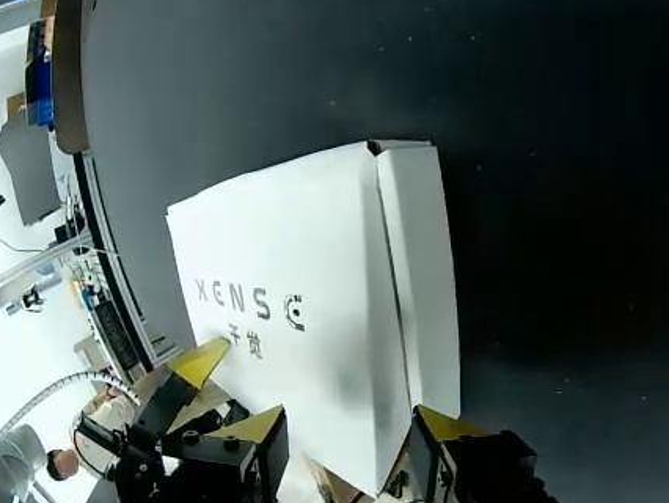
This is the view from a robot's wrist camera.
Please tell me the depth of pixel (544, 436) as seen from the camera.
4.8 inches.
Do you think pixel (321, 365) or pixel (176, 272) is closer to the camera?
Pixel (321, 365).
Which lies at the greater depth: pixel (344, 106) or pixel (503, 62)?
Pixel (344, 106).
